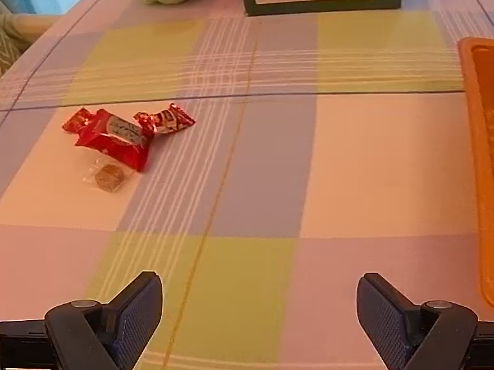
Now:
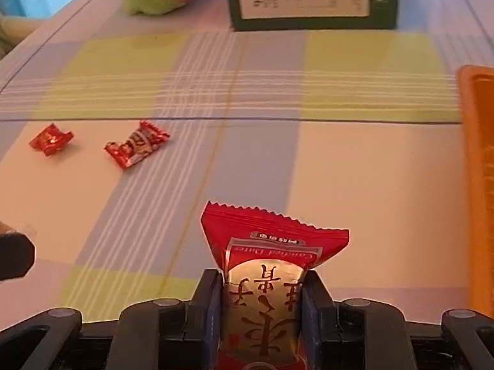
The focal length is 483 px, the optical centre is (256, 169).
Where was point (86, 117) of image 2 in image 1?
[115, 100]
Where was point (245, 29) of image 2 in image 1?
[259, 14]
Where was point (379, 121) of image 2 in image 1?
[389, 91]
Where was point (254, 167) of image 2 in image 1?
[277, 137]
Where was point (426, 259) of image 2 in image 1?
[438, 210]
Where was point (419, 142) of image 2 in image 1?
[426, 109]
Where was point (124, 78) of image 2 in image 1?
[147, 63]
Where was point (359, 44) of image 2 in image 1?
[366, 23]
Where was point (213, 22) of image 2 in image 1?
[228, 8]
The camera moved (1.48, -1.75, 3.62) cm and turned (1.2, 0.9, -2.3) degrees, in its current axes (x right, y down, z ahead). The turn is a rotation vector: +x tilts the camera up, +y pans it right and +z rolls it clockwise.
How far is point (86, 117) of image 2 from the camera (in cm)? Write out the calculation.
Same point in image 1: (115, 100)
Lens distortion: too large to triangulate
Estimated depth ≈ 47.9 cm
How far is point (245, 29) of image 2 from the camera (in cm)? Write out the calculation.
Same point in image 1: (259, 14)
Lens distortion: too large to triangulate
Estimated depth ≈ 57.5 cm
